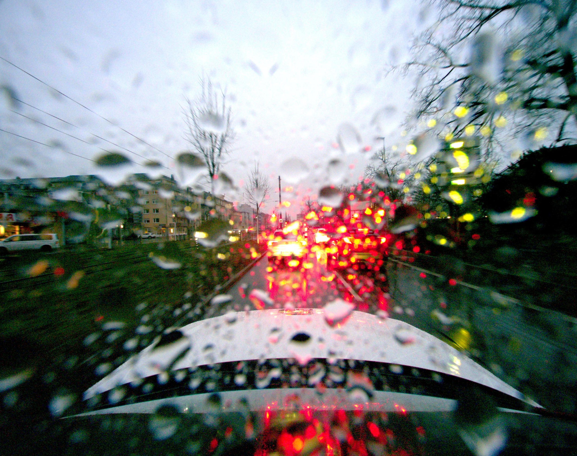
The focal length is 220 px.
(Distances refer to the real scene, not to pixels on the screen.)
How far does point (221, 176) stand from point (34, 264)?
10904 millimetres

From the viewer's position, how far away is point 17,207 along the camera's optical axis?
26306 mm

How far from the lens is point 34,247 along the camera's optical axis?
77.2 ft

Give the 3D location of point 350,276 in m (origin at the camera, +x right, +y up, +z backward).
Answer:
(1.97, -1.68, -7.34)

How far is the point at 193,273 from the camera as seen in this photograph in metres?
6.96

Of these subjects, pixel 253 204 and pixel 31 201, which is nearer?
pixel 253 204

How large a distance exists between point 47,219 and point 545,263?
1922 inches

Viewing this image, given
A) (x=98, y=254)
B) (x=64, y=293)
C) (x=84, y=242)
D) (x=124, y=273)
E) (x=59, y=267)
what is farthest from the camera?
(x=84, y=242)

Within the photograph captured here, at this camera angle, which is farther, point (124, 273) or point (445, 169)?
point (445, 169)

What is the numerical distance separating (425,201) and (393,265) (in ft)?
16.4

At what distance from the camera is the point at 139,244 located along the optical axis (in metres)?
24.4

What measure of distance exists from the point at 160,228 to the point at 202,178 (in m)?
62.8

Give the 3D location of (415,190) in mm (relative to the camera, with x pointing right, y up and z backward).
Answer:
(6129, 1799, -10750)

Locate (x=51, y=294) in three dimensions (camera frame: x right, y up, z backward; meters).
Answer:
(-5.61, -1.57, -5.03)

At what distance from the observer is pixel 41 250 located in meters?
24.0

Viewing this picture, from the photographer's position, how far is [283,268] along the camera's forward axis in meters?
8.82

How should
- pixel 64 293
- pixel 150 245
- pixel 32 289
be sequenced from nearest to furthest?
pixel 64 293 < pixel 32 289 < pixel 150 245

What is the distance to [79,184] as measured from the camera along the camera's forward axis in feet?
210

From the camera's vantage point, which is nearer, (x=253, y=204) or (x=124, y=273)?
(x=124, y=273)

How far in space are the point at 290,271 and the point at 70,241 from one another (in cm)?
5427

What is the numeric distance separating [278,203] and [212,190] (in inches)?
1060

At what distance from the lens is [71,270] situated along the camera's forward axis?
335 inches

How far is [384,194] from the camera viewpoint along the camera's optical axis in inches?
696
